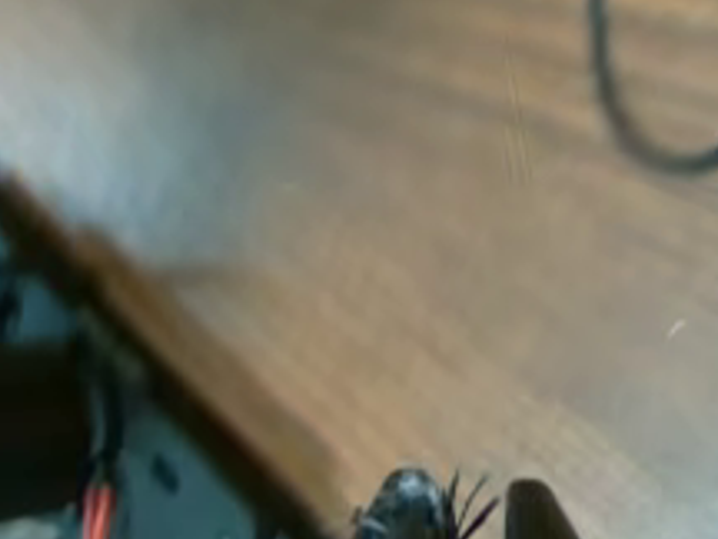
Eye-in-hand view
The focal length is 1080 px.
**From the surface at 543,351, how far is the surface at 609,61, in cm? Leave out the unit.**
8.5

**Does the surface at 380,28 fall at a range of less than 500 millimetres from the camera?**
Yes

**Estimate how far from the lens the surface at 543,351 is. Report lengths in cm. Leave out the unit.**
31.2

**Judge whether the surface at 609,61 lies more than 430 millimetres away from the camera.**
No

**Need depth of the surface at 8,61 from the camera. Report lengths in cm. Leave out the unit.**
50.7

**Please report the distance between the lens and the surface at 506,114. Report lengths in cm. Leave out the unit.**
32.1

